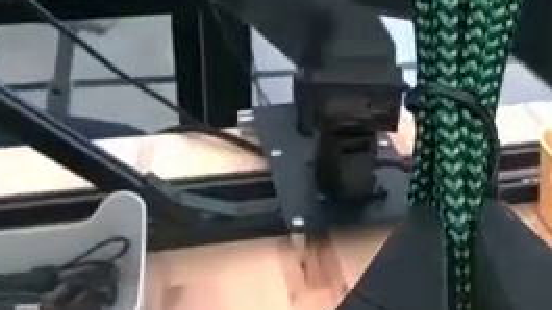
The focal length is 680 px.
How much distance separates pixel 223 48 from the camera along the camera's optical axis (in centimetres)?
104.6

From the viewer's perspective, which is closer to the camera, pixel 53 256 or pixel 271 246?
pixel 53 256

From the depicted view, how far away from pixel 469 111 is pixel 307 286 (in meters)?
0.43

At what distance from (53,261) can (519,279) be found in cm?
46.9

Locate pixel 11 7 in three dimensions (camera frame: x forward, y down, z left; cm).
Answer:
(92.7, -19.4, 33.8)

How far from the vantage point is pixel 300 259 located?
0.55m

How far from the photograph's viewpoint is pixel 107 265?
0.50 metres

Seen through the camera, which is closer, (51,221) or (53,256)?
(53,256)

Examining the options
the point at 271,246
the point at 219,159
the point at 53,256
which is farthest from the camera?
the point at 219,159

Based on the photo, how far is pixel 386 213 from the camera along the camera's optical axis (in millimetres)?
561

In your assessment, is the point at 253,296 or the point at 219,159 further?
the point at 219,159

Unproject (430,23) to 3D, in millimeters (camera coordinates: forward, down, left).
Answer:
(103, -21, -24)

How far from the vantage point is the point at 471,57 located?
101mm

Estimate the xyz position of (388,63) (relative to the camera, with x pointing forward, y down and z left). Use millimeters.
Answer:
(526, -73, -90)

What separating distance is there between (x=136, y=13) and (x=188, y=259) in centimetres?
52.5

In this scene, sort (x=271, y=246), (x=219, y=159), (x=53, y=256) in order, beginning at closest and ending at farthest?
(x=53, y=256), (x=271, y=246), (x=219, y=159)

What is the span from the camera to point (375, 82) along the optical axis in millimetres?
516

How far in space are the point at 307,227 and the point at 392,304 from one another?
1.573 feet

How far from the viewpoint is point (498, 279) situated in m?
0.07

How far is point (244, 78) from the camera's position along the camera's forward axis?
107.1 centimetres

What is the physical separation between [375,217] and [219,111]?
0.59 metres

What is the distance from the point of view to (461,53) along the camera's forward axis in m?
0.10
